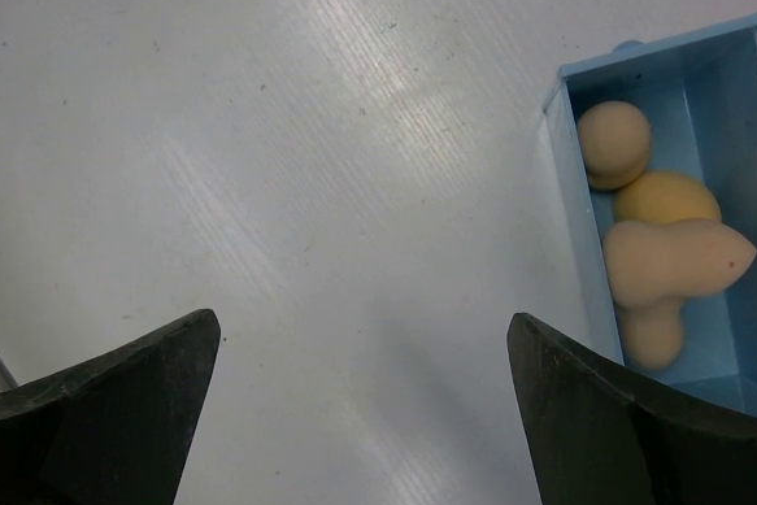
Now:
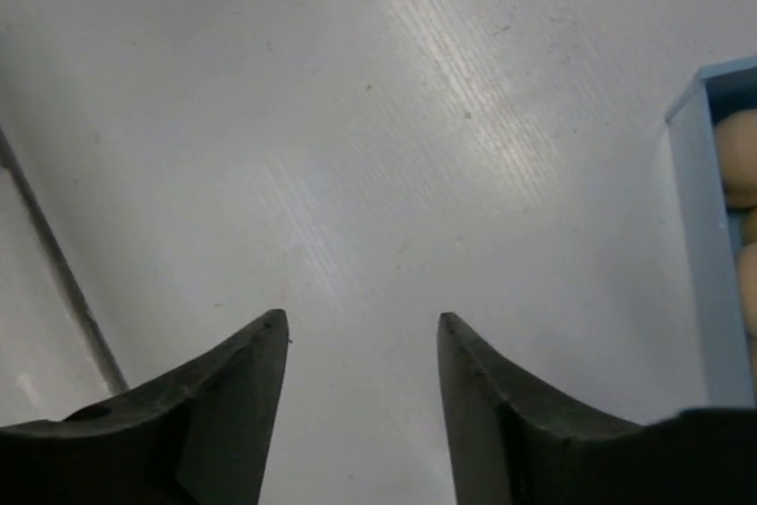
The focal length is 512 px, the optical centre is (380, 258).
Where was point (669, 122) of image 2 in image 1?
[546, 112]
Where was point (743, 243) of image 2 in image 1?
[614, 221]
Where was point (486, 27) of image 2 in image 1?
[373, 25]
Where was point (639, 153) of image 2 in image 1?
[522, 143]
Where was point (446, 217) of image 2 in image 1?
[348, 212]
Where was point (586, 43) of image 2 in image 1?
[467, 39]
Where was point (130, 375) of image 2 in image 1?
hidden
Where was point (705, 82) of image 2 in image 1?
[566, 79]
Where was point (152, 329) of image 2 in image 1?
[56, 347]
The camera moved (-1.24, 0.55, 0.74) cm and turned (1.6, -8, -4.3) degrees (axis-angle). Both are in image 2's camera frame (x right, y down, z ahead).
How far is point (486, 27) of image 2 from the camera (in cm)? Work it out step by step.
Match in image 1: (373, 25)
Lens distortion: small
Corrected for the turn = (373, 25) rotated by (-1.6, 8, 4.3) degrees = (461, 43)
Shift in x = 461 - 486 = -25 px
Pixels from centre = 461 - 380 = 81 px
Depth = (focal length · move right - pixels from centre · move ahead) / shift = (512 · (-1.24) - 81 · 0.74) / (-25) = (-634.88 - 59.94) / (-25) = -694.82 / (-25) = 27.8 cm
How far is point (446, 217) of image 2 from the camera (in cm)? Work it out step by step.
Match in image 1: (348, 212)
Lens distortion: small
Corrected for the turn = (348, 212) rotated by (-1.6, 8, 4.3) degrees = (423, 227)
Shift in x = 423 - 446 = -23 px
Pixels from centre = 423 - 380 = 43 px
Depth = (focal length · move right - pixels from centre · move ahead) / shift = (512 · (-1.24) - 43 · 0.74) / (-23) = (-634.88 - 31.82) / (-23) = -666.7 / (-23) = 29.0 cm
